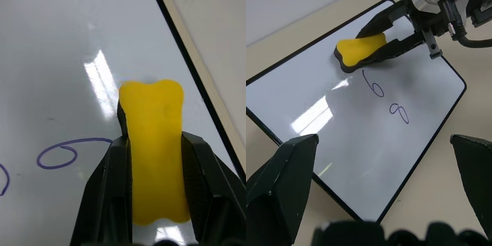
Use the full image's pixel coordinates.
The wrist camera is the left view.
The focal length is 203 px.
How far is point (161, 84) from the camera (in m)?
0.103
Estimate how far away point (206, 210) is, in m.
0.065
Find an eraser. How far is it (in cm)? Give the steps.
Location: (154, 149)
Endpoints: (150, 83), (158, 219)
Size in pixels = sqrt((158 - 150)^2 + (219 - 83)^2) = 136 px
Physical size: about 6.2 cm
Depth = focal length * physical size / size in pixels = 203 * 6.2 / 136 = 9.3 cm
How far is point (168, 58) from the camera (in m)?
0.125
